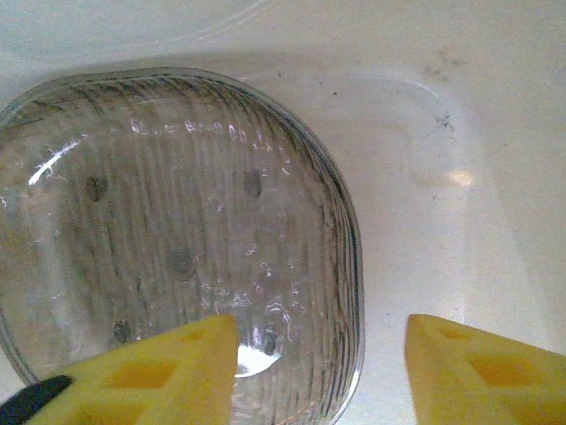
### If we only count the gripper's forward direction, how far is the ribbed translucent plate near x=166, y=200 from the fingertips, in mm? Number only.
65

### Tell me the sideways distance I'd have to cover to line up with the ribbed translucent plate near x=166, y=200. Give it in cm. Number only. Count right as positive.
-6

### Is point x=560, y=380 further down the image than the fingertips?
yes

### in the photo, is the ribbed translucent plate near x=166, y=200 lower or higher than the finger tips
higher

